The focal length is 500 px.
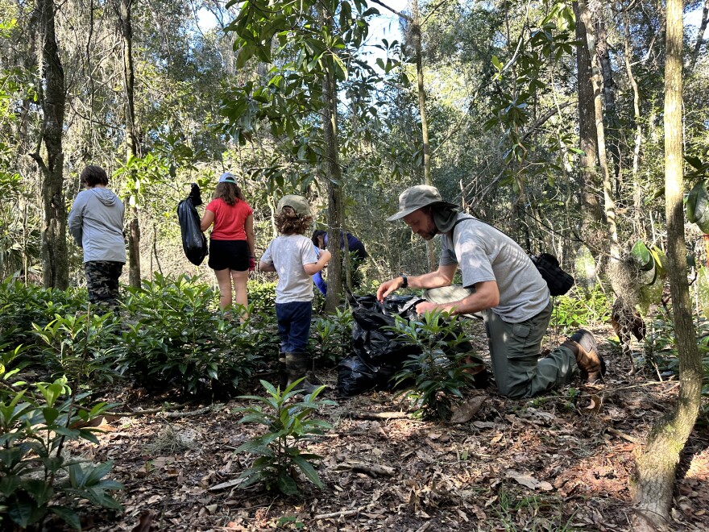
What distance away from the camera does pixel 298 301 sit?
4035mm

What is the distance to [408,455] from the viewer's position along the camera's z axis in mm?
2934

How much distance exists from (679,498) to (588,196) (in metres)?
6.00

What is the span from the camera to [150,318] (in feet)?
12.8

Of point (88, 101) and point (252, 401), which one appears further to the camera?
point (88, 101)

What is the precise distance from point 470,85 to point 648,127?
14.0 meters

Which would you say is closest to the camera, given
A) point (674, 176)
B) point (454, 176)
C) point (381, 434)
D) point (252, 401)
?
point (674, 176)

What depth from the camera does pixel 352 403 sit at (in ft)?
12.7

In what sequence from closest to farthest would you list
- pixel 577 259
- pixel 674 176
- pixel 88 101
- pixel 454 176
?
1. pixel 674 176
2. pixel 577 259
3. pixel 88 101
4. pixel 454 176

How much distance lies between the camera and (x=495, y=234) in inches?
144

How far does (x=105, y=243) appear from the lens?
523 centimetres

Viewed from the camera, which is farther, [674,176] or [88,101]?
[88,101]

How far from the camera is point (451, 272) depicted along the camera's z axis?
422cm

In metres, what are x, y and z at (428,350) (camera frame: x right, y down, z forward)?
(0.48, 0.55, 3.24)

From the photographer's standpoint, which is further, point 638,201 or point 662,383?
point 638,201

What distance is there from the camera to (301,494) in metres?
2.41

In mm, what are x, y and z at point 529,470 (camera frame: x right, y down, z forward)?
(969, 1129, 2742)

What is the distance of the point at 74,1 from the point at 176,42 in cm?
245

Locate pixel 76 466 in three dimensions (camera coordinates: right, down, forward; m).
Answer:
(-1.13, 0.81, 2.02)

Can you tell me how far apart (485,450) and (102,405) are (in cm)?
211

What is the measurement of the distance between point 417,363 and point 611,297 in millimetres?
3516

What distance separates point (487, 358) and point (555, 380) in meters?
1.23

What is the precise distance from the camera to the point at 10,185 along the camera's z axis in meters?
8.27
